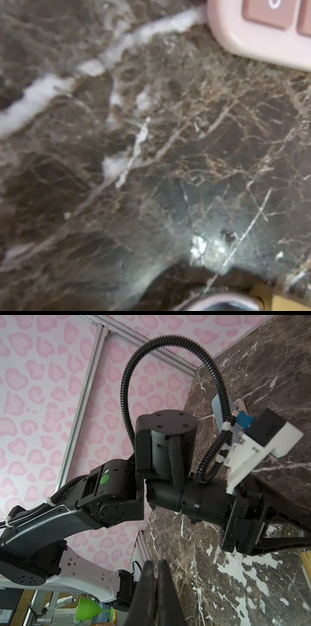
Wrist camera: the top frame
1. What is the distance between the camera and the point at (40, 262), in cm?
8.6 cm
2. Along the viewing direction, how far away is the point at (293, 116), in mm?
114 mm
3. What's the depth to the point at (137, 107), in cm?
9.2 cm
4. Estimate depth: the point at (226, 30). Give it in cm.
8.7 cm
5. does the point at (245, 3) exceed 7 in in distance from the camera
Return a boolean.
False
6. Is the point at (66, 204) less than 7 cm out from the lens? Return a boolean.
False
